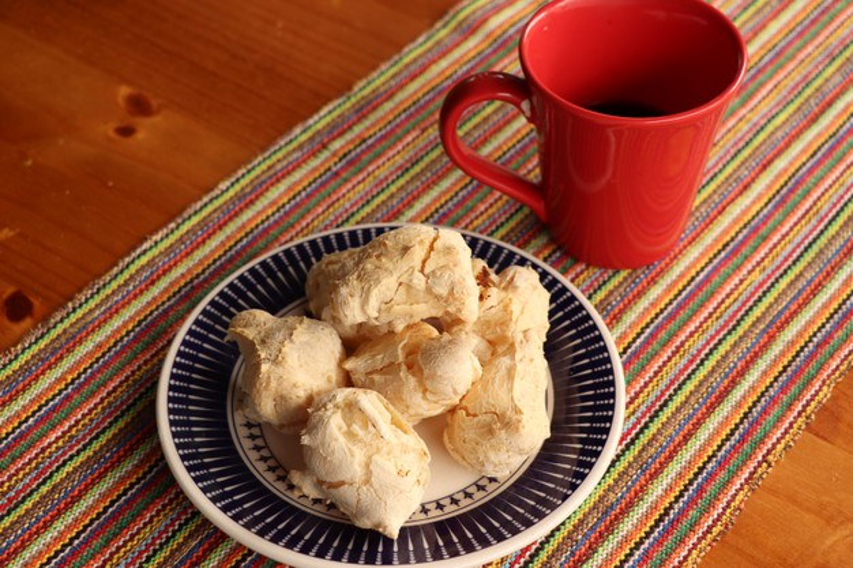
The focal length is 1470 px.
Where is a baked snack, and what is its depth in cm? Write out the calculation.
Position in the image: (394, 284)
Endpoints: (308, 300), (470, 270)
Size in pixels = sqrt((470 - 308)**2 + (300 - 270)**2) = 165 px
Real size ~ 5.8 cm
Depth = focal length * real size / size in pixels = 1470 * 5.8 / 165 = 51.7 cm
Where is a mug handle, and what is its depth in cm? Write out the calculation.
Position in the image: (469, 155)
Endpoints: (469, 76), (543, 219)
Size in pixels = sqrt((543 - 469)**2 + (219 - 76)**2) = 161 px
Real size ~ 6.5 cm
Depth = focal length * real size / size in pixels = 1470 * 6.5 / 161 = 59.3 cm
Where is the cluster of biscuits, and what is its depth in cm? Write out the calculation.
Position in the image: (401, 369)
Endpoints: (254, 418), (545, 315)
Size in pixels = sqrt((545 - 254)**2 + (418 - 315)**2) = 309 px
Real size ~ 10.7 cm
Depth = focal length * real size / size in pixels = 1470 * 10.7 / 309 = 50.9 cm
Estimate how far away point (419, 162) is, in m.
0.659
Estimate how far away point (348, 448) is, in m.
0.481
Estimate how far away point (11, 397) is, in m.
0.564
